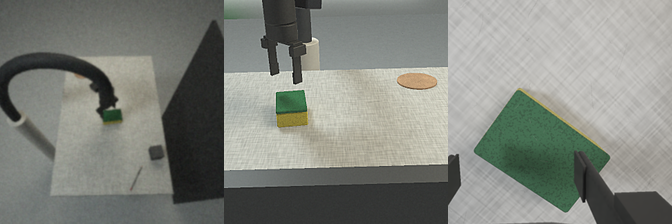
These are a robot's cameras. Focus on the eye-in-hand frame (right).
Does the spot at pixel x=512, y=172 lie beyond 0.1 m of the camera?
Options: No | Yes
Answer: Yes
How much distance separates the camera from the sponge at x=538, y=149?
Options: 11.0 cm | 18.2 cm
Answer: 18.2 cm
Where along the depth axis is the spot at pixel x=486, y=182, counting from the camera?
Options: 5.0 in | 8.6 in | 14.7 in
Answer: 8.6 in
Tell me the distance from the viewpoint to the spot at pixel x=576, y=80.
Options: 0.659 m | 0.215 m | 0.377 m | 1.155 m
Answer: 0.215 m
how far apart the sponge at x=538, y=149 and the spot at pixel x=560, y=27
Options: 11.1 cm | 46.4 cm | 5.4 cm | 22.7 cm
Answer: 11.1 cm
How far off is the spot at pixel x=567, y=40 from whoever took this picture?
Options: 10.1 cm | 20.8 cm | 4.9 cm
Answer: 20.8 cm
